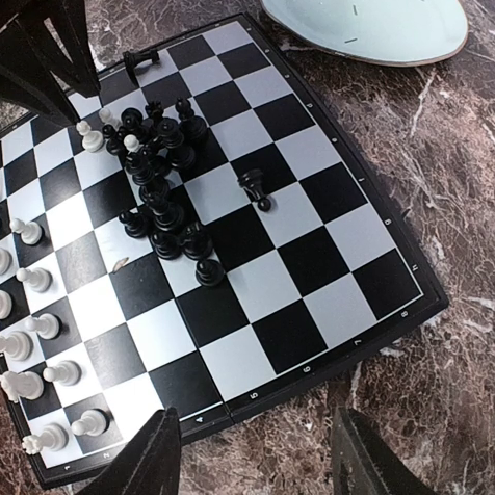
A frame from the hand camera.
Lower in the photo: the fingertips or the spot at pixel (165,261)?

the fingertips

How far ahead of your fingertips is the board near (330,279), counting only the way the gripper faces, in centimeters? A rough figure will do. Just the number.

11

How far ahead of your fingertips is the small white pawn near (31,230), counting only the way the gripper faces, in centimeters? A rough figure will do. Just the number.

13

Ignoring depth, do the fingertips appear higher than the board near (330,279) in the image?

no

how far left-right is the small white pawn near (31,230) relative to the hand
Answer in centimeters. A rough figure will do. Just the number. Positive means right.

-15

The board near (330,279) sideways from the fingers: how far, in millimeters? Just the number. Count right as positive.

41

